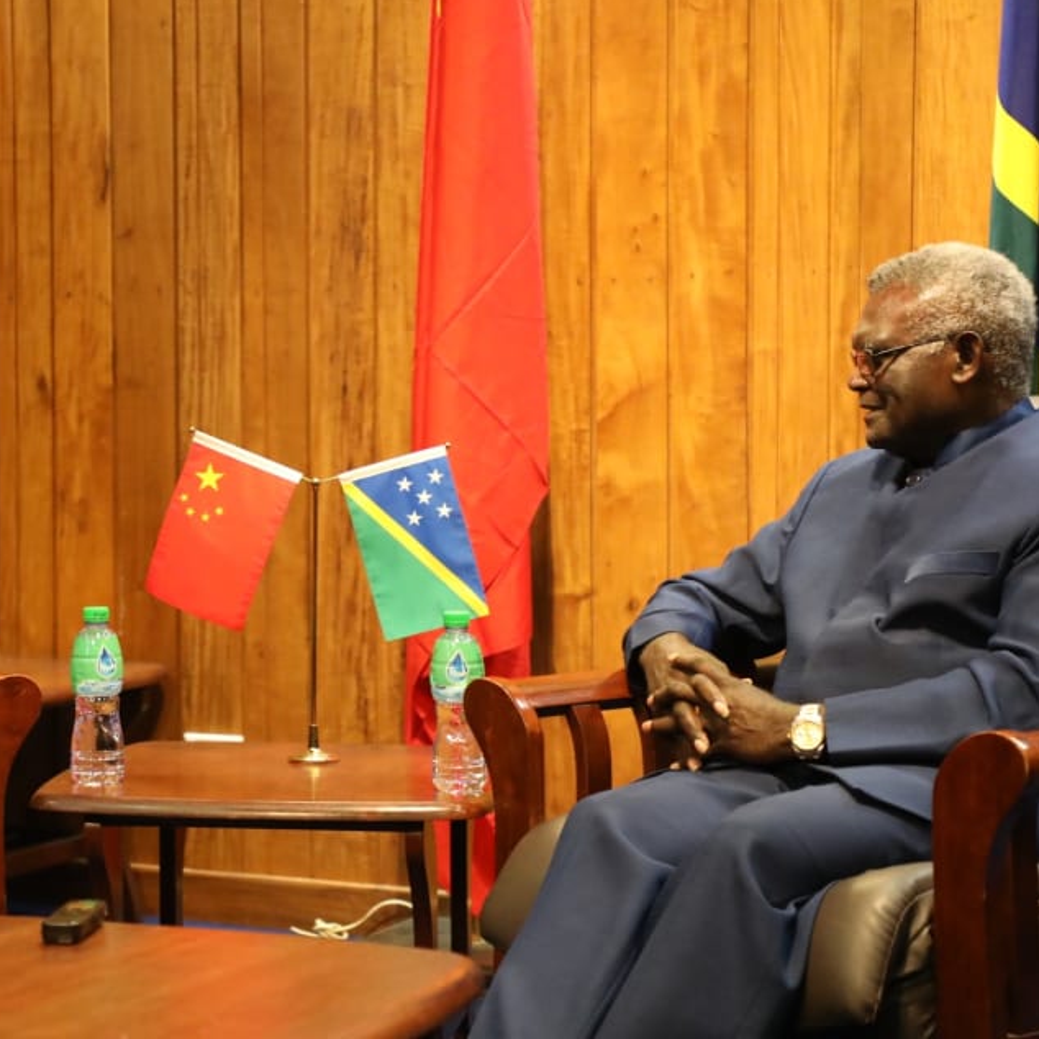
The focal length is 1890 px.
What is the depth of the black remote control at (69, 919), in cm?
210.0
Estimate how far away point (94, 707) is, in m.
3.035
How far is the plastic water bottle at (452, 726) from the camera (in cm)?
299.8
